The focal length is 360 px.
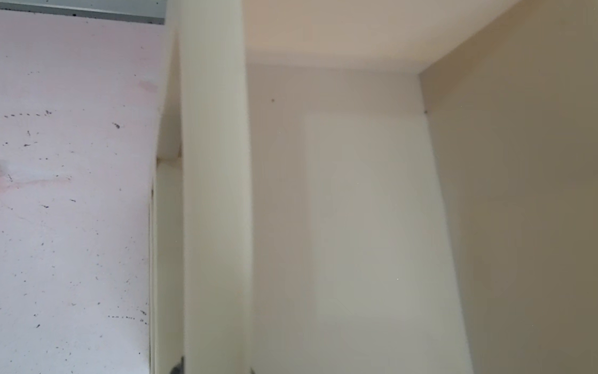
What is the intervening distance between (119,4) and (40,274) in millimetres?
263

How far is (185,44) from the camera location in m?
0.066

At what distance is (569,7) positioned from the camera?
12.7 cm

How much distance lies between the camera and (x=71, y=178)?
0.281 meters

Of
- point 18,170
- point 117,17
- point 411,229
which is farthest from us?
point 117,17

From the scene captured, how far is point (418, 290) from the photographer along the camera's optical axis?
16.7cm

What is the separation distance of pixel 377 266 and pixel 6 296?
0.283m

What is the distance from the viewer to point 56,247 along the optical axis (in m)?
0.267

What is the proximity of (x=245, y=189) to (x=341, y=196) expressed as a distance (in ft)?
0.326

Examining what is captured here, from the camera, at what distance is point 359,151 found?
168 mm

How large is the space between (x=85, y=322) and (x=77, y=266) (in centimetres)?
4.4

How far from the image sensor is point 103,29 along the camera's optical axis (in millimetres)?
316

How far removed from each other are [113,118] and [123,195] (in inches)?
2.73

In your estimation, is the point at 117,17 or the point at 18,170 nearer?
the point at 18,170

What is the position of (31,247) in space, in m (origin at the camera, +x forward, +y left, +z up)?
(0.258, 0.223, -0.048)

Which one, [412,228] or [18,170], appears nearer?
[412,228]

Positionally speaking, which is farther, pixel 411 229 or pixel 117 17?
pixel 117 17

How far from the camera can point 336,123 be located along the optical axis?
0.166 m

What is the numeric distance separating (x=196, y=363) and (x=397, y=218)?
0.125m

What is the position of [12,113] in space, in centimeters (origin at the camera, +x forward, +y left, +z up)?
(26.8, 25.3, 6.2)

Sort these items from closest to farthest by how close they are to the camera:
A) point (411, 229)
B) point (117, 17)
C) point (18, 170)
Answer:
point (411, 229)
point (18, 170)
point (117, 17)

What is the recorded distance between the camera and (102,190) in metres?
0.291

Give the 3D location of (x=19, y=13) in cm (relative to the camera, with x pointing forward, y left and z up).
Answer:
(28.4, 26.1, 15.4)
